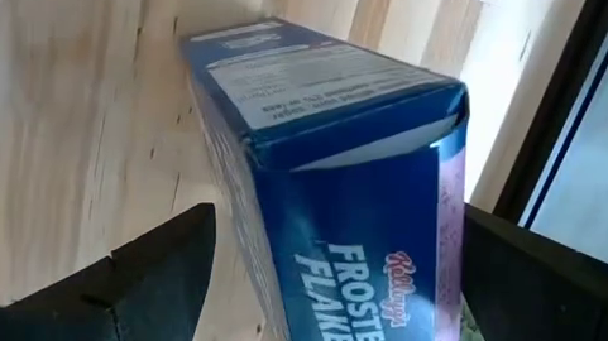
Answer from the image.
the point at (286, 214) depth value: 0.072 m
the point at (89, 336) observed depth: 0.053 m
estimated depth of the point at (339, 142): 0.069 m
